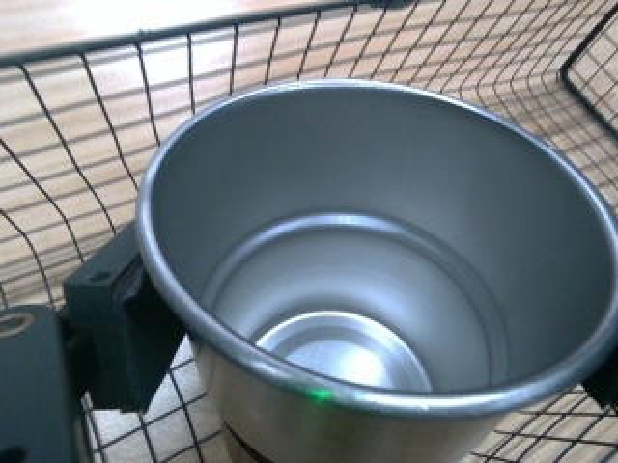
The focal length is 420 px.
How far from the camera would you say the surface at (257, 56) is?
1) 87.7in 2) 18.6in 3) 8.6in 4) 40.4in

3

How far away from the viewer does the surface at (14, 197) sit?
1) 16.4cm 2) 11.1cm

1

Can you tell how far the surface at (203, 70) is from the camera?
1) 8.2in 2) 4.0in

1

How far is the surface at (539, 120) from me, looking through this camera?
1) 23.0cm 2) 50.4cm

1

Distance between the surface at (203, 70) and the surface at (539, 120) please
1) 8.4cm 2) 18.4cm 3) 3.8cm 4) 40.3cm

2

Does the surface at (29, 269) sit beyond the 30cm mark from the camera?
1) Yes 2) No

2

